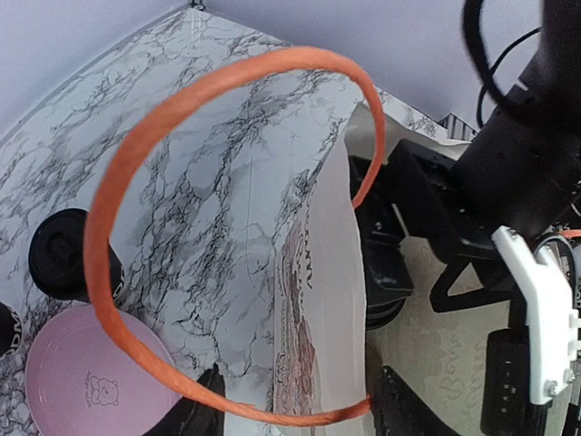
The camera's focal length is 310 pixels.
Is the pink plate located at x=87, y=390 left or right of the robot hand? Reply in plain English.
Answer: From the hand's current position, the pink plate located at x=87, y=390 is to the left.
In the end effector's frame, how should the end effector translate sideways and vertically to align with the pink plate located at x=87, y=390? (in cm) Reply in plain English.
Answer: Aligning the claw with the pink plate located at x=87, y=390 in the gripper frame takes 24.2 centimetres left and 19.6 centimetres down.
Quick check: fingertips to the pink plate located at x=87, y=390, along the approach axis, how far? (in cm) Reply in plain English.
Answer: Ignoring sideways offset, the pink plate located at x=87, y=390 is ahead of the fingertips along the tool axis by 9.5 centimetres.
